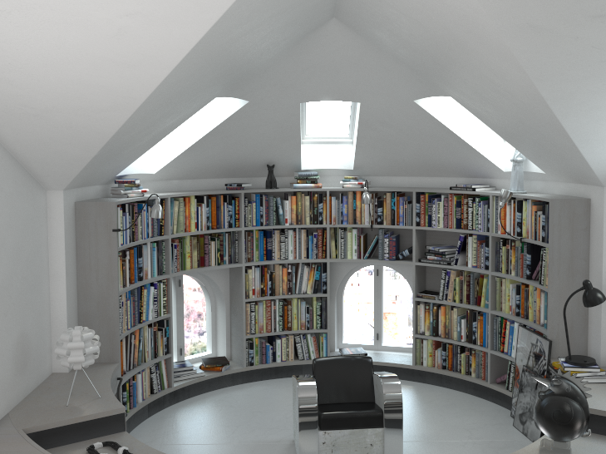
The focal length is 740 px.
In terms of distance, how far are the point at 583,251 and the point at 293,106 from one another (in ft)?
9.58

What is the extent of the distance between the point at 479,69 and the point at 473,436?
3334 millimetres

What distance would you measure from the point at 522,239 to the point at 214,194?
10.0 feet

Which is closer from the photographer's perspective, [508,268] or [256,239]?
[508,268]

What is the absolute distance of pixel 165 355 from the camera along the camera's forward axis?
7.17m

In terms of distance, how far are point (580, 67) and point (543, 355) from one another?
3.07m

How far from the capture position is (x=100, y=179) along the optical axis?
6464mm

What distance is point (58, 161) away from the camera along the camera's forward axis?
209 inches

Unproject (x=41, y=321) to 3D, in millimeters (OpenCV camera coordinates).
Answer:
(-2024, 727, 5785)

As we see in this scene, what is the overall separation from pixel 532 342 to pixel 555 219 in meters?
1.13

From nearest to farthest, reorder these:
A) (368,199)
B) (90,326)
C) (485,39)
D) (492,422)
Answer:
(485,39) → (90,326) → (492,422) → (368,199)

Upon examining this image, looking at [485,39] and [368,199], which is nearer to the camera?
[485,39]

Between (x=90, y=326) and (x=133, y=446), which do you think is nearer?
(x=133, y=446)

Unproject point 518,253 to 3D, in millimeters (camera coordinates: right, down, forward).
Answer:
(2011, 244, 6852)

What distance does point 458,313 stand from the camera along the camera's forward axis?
7.55 m

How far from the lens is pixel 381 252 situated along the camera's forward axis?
7903 mm

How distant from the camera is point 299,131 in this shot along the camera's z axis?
24.3 feet

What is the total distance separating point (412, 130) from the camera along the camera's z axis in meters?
7.18

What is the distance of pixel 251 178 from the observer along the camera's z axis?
26.5 ft

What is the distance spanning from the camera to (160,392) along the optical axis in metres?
7.12

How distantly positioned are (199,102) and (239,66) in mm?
639

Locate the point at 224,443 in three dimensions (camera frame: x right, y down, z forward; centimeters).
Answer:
(-66, 183, 634)

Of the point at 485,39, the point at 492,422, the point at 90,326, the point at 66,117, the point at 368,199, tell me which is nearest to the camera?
the point at 485,39
